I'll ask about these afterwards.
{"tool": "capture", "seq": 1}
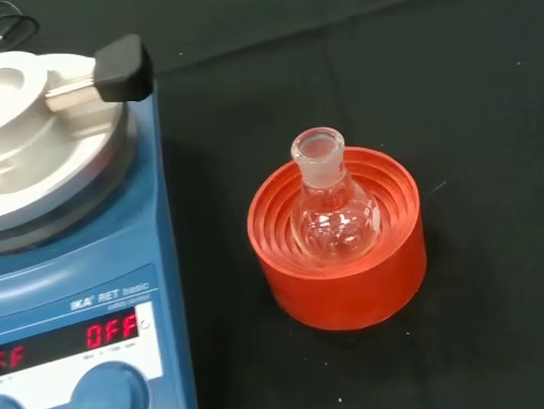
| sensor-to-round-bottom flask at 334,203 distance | 36.5cm |
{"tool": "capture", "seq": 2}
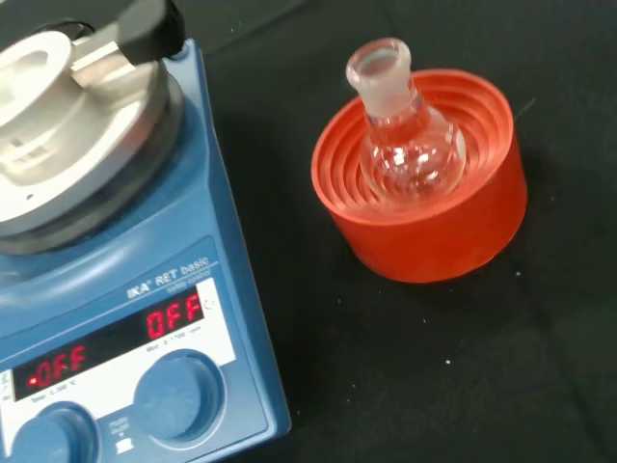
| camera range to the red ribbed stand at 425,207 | 25.6cm |
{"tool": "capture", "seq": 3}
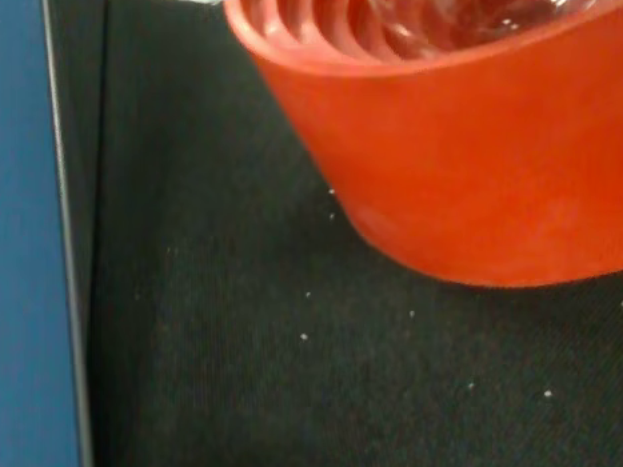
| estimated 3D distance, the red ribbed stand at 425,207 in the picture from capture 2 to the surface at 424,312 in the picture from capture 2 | 5.0cm |
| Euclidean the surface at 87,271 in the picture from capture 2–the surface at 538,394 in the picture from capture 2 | 21.3cm |
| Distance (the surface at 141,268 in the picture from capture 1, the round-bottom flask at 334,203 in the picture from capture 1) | 10.8cm |
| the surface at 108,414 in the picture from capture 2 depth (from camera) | 26.0cm |
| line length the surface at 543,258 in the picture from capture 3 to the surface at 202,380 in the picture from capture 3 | 6.6cm |
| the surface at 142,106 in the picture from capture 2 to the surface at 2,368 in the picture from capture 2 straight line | 14.5cm |
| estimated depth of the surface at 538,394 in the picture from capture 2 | 23.3cm |
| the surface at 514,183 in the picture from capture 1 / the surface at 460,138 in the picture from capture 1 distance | 5.1cm |
